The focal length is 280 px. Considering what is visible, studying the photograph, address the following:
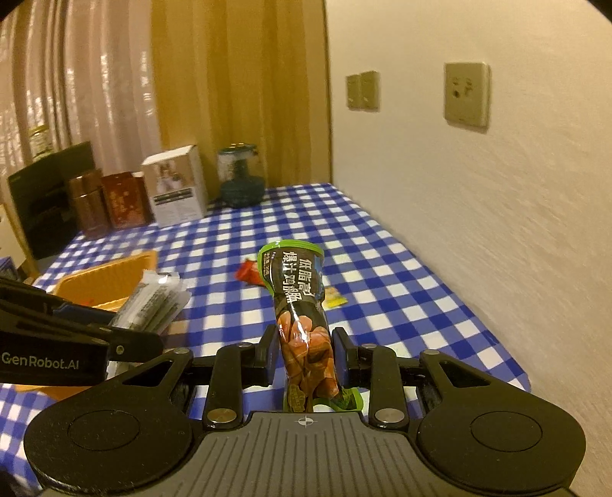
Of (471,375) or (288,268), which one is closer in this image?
(471,375)

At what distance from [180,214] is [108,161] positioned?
1211 mm

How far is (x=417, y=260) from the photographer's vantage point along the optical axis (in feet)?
1.584

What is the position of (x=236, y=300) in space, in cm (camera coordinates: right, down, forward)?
(-10.4, 5.5, 42.6)

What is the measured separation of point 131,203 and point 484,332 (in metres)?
0.845

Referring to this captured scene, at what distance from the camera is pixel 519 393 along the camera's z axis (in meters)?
0.054

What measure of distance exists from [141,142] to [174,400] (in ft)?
5.895

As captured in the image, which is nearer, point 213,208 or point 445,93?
point 445,93

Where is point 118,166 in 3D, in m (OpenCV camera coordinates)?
(-1.134, -0.599, 1.402)

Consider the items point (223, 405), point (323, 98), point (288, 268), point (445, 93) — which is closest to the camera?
point (223, 405)

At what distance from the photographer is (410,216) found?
49.7cm

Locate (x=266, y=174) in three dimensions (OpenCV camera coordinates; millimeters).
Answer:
(-117, -275, 843)

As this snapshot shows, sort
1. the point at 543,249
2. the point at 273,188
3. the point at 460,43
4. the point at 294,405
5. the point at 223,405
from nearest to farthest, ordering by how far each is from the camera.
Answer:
the point at 223,405 < the point at 294,405 < the point at 543,249 < the point at 460,43 < the point at 273,188

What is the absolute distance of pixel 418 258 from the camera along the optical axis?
489mm

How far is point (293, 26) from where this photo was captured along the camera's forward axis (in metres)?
0.613

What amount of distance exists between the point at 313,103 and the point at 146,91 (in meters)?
1.148

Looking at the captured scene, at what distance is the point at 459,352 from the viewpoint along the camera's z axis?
30.3 cm

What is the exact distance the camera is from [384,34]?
0.399 meters

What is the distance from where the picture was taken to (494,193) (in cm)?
28.7

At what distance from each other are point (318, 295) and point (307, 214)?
553 millimetres

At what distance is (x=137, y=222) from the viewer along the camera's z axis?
2.320 feet

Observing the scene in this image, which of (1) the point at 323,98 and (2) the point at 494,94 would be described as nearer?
(2) the point at 494,94

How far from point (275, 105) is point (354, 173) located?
308 millimetres
